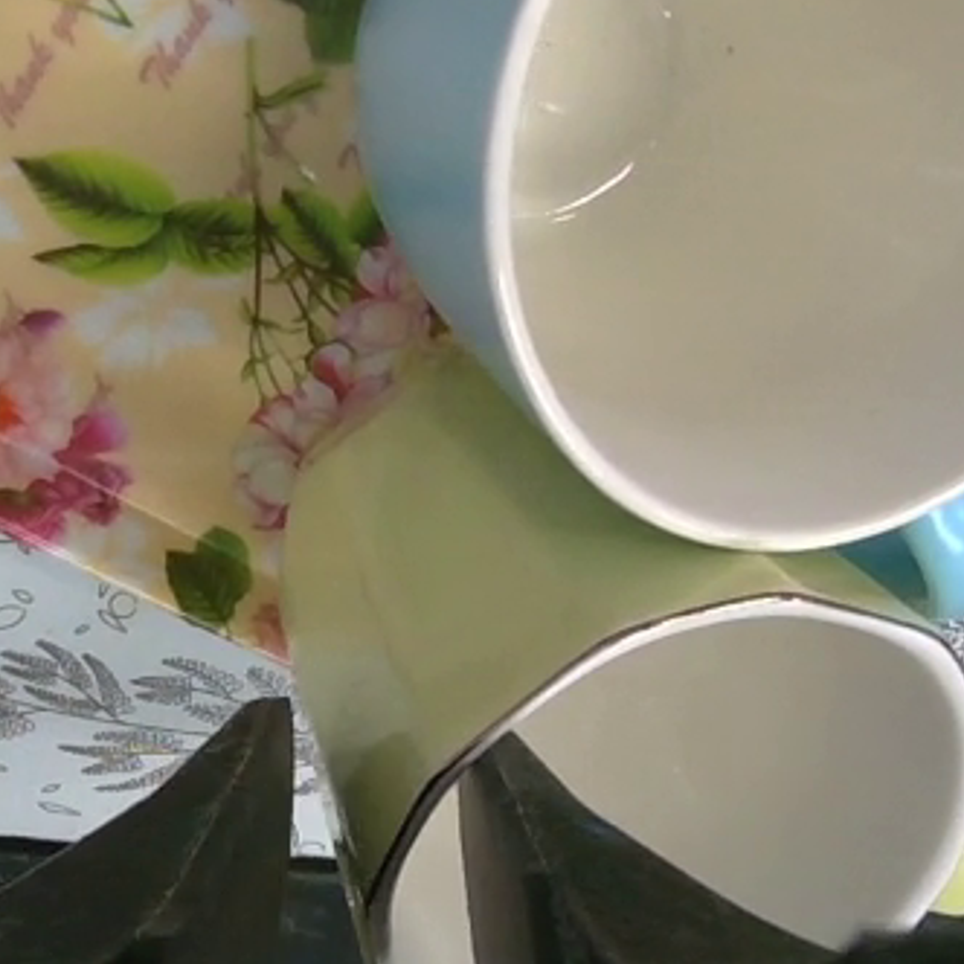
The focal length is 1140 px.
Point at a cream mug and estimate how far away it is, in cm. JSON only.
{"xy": [744, 709], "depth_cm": 16.8}
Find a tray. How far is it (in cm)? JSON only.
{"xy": [68, 268], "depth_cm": 19.7}
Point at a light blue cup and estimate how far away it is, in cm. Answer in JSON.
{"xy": [797, 190], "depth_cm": 16.3}
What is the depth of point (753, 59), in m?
0.17
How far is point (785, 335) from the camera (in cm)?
15.4
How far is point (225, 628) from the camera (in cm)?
22.3
